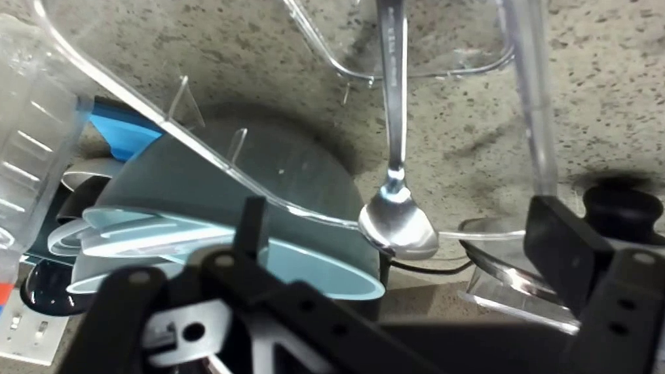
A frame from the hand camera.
The round pale blue bowl @ (202,188) is how far from the camera? Answer: 26.7 centimetres
Where along the depth axis is the surface at (336,319), counting from the camera? Answer: 9.0 centimetres
What's the camera's distance to the surface at (7,13)? Answer: 27.8 centimetres
Estimate depth: the surface at (81,304). Answer: 63.6 centimetres
